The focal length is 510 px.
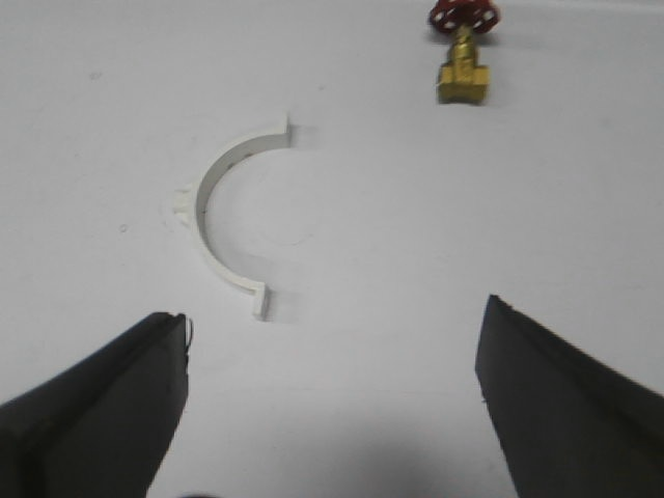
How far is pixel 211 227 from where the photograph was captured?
14.16 inches

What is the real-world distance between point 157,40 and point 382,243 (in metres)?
0.255

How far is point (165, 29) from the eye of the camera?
0.429 m

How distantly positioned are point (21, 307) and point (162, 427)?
0.983 feet

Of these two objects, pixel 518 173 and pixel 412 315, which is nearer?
pixel 412 315

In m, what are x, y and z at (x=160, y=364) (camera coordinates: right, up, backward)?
(-0.033, -0.027, -0.098)

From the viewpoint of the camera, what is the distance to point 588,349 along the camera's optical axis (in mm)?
317

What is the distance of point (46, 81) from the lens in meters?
0.413

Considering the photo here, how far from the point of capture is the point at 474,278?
337 millimetres

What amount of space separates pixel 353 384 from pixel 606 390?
25.0 centimetres

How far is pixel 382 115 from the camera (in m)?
0.388

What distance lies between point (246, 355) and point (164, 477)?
0.267ft

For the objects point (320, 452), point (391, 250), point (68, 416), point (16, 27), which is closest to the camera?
point (68, 416)

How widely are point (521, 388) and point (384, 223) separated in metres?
0.259

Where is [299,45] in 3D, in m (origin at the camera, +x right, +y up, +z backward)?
(-0.027, 0.148, -0.418)

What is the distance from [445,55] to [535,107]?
0.081 meters

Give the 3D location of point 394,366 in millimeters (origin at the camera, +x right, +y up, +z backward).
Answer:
(39, -88, -318)

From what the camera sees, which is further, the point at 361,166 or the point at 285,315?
the point at 361,166

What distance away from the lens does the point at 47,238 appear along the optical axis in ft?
1.184

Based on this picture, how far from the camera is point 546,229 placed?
0.347 m

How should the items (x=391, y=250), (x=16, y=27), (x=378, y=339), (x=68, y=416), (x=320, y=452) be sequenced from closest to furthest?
(x=68, y=416) < (x=320, y=452) < (x=378, y=339) < (x=391, y=250) < (x=16, y=27)

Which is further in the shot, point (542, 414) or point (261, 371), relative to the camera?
point (261, 371)

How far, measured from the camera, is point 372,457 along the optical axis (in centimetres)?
29.9
